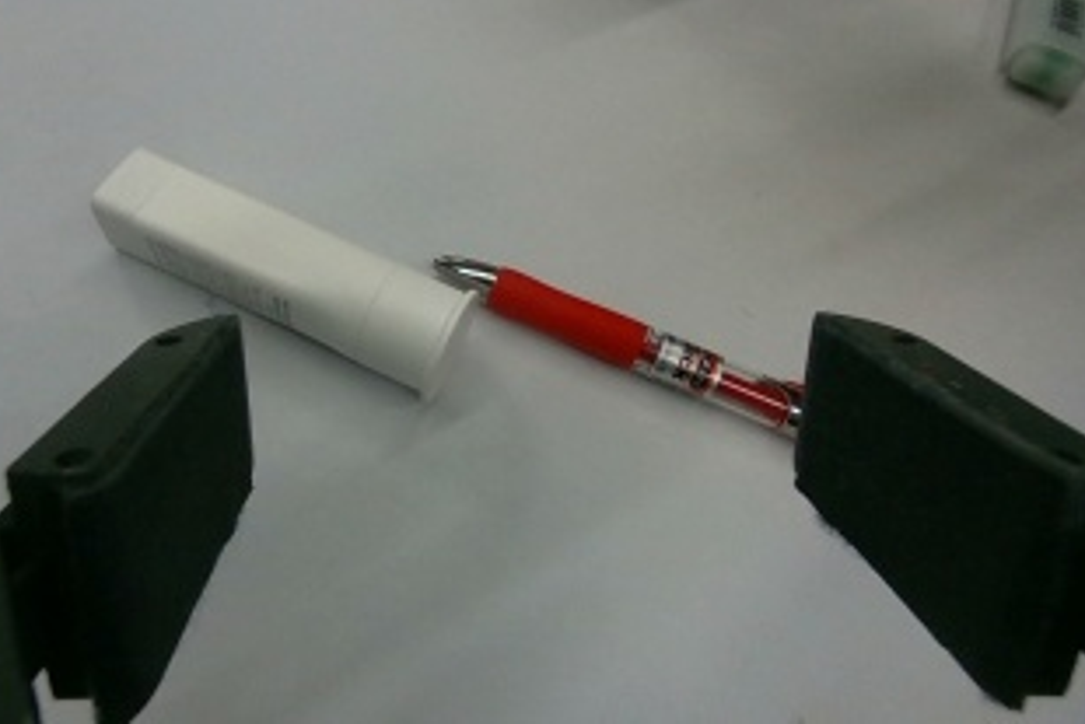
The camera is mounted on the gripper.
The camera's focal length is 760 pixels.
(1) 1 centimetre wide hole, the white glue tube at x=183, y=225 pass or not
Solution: no
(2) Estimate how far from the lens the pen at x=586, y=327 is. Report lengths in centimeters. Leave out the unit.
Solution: 18.5
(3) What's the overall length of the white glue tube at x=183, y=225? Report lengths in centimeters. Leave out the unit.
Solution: 9.0
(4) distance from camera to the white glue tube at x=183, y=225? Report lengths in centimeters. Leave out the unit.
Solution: 17.1
